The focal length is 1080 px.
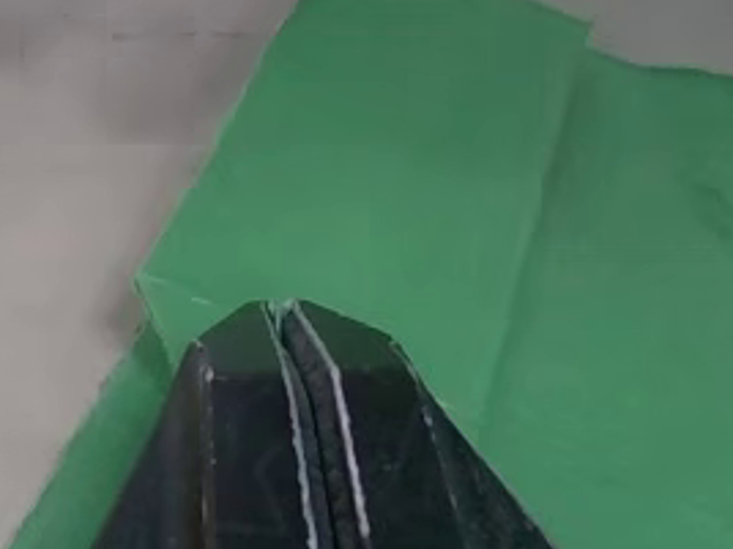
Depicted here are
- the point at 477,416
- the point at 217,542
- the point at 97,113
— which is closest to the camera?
the point at 217,542

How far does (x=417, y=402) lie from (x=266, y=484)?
0.043ft

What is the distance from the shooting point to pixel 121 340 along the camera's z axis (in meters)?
0.109

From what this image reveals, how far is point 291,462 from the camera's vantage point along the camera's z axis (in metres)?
0.069

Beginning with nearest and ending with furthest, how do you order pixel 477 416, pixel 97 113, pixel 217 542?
1. pixel 217 542
2. pixel 477 416
3. pixel 97 113

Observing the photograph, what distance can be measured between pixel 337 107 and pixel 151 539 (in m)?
0.076

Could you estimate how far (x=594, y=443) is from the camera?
0.350 feet

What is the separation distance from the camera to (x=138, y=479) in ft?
0.244

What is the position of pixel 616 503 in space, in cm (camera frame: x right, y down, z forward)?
(2.3, 2.1, 10.4)

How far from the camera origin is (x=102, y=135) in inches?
5.10

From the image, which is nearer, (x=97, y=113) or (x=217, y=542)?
(x=217, y=542)

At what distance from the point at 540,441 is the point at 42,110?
0.238ft

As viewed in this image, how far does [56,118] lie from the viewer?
0.428 ft

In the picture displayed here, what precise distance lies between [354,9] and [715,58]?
5.3 cm

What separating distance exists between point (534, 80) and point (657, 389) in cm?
4.9

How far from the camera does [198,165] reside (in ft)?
0.419

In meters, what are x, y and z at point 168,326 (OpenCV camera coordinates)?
(-0.021, 0.005, 0.110)

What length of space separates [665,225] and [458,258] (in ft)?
0.107

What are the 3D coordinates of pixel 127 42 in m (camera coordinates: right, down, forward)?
(-0.032, -0.031, 0.143)

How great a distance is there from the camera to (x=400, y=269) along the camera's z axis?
11.3cm

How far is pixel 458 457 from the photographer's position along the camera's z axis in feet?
0.237

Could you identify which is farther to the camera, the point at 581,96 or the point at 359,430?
the point at 581,96

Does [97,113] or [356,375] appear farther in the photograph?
[97,113]
